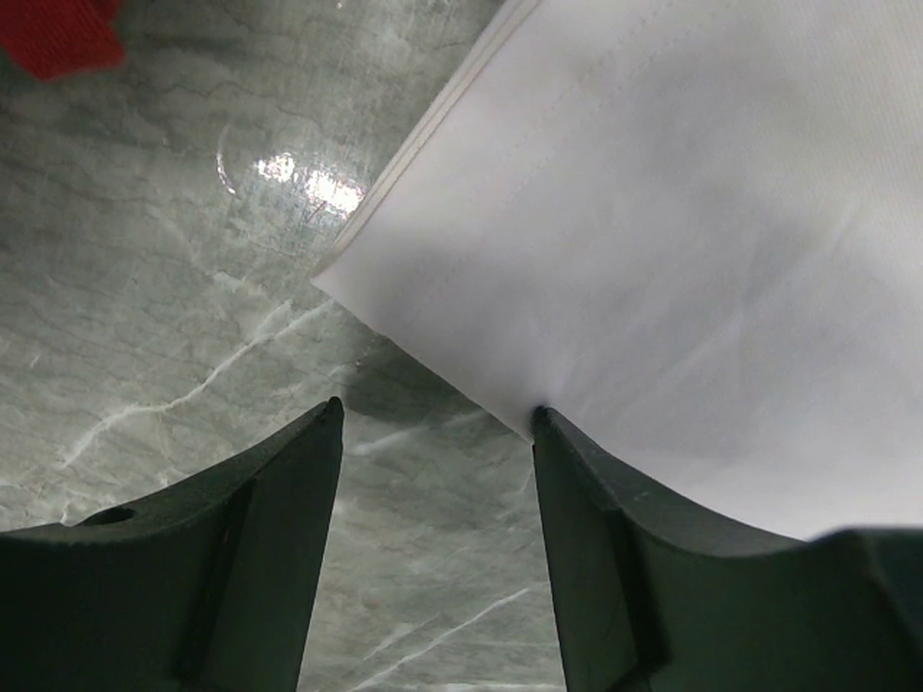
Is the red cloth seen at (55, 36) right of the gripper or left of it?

left

